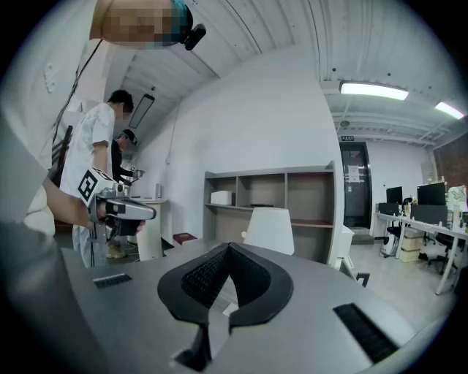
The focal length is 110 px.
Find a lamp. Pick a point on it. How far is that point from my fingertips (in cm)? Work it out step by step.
Where the fingertips would meet: pixel (226, 238), depth ≈ 10.7 cm
Lamp: pixel (269, 230), depth ≈ 39.0 cm
Ahead = object depth - fingertip depth = 39.0 - 10.7 = 28.3 cm
Right of the fingertips ≈ 14.2 cm
Down from the fingertips ≈ 11.3 cm
Distance = √(ahead² + right² + down²) = √(28.3² + 14.2² + 11.3²) = 33.6 cm
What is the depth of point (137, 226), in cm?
19.5
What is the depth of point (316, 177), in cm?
61.6
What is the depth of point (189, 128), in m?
1.45
